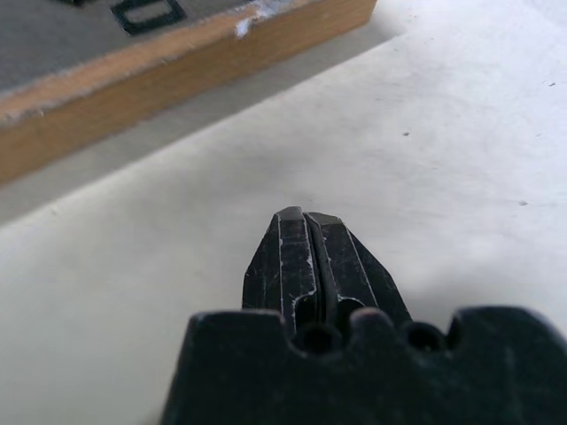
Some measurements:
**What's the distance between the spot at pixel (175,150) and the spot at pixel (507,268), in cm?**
12.4 centimeters

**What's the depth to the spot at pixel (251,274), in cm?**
7.3 centimeters

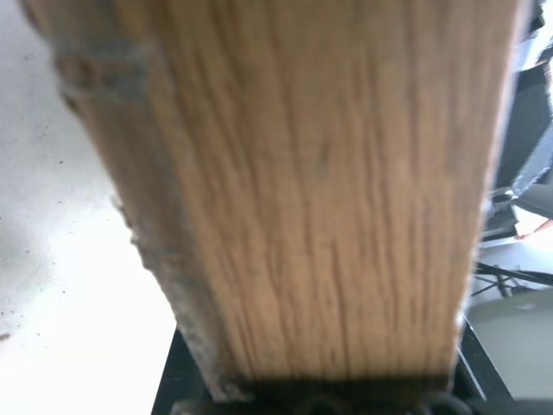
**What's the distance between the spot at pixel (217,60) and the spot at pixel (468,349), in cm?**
6.9 centimeters

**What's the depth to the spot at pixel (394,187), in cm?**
4.0 centimeters

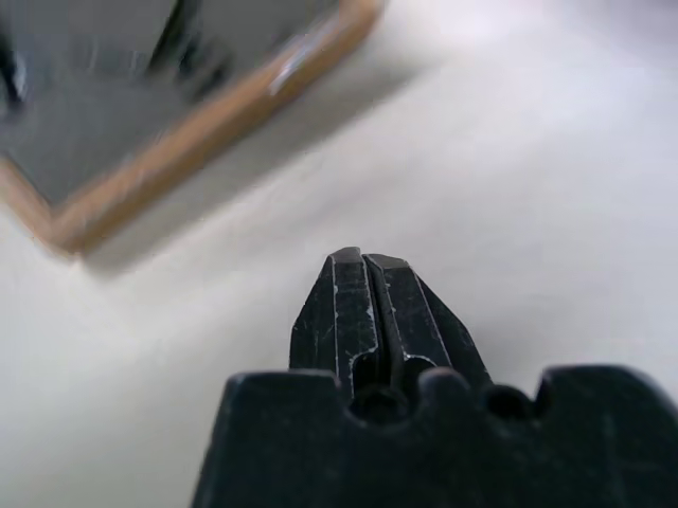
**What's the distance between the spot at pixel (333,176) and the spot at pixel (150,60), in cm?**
8.0 centimeters

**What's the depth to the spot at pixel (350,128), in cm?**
18.6 centimeters

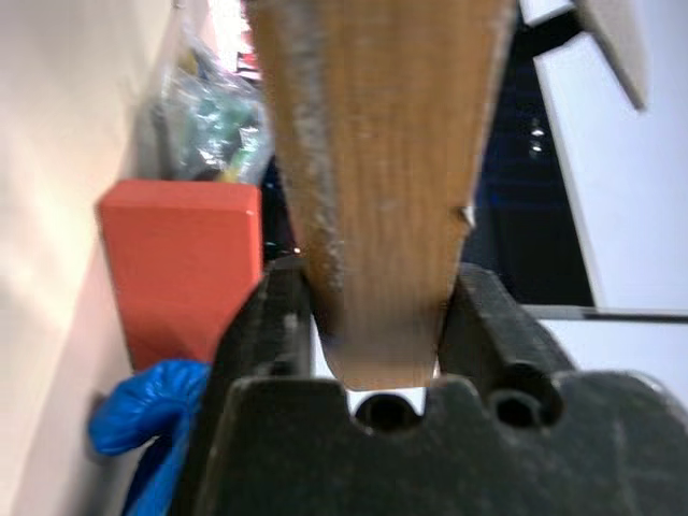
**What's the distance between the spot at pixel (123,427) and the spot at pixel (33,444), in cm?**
4.6 centimeters

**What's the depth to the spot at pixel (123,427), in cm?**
24.2 centimeters

